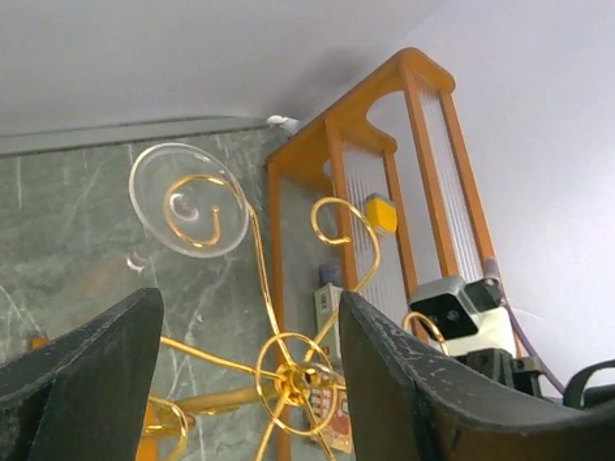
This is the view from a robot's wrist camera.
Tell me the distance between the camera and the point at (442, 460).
About 6.1 cm from the camera.
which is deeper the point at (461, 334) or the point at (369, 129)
The point at (369, 129) is further.
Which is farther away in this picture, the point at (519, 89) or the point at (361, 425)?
The point at (519, 89) is further away.
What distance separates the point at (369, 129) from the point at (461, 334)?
It's about 45.6 cm.
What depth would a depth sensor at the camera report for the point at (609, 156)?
I'd estimate 68.8 cm.
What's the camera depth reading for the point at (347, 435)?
70.2 cm, roughly.
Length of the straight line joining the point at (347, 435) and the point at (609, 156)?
Just about 50.6 cm.
